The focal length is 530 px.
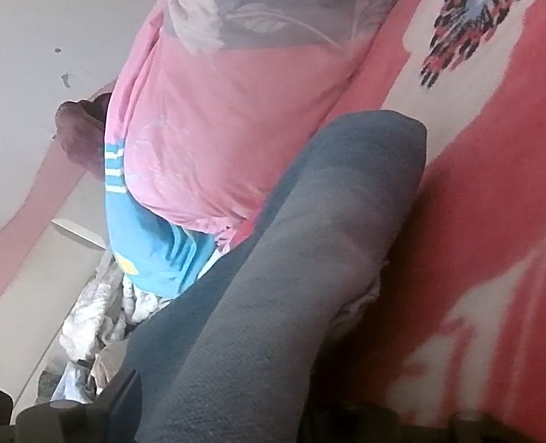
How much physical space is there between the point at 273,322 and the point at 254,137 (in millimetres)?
480

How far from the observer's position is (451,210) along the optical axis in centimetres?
16.9

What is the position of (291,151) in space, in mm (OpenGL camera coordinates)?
(21, 75, -571)

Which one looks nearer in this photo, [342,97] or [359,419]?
[359,419]

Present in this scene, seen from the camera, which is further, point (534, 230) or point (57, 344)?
point (57, 344)

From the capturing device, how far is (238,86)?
0.545 meters

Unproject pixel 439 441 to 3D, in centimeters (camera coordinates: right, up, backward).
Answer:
(2.8, -3.6, -8.0)

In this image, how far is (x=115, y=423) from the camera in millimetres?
88

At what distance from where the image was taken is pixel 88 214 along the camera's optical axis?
149.9 centimetres

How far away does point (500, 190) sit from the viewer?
0.470ft

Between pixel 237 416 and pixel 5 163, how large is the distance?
5.610 ft

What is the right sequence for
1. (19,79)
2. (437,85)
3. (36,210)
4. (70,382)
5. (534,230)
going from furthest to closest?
(19,79) → (36,210) → (70,382) → (437,85) → (534,230)

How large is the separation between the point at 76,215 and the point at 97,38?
0.831 m

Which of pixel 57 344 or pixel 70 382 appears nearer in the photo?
pixel 70 382

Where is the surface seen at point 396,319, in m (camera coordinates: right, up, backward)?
(0.038, -0.029, -0.159)

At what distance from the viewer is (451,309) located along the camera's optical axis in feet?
0.436

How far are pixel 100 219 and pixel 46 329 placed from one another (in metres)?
0.368

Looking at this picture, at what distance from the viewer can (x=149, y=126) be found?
66.9 centimetres

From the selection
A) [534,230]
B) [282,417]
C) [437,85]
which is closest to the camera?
[282,417]

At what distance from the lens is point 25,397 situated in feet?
3.902

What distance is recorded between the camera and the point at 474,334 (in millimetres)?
116

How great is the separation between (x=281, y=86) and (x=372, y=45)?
0.102 metres

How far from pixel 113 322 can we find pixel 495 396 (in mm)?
1154
